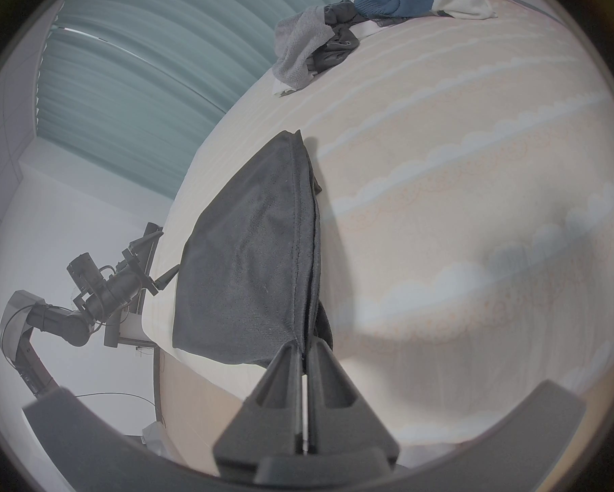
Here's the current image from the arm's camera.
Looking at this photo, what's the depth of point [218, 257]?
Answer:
about 0.19 m
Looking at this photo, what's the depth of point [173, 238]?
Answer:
about 0.53 m
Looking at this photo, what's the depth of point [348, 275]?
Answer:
about 0.11 m
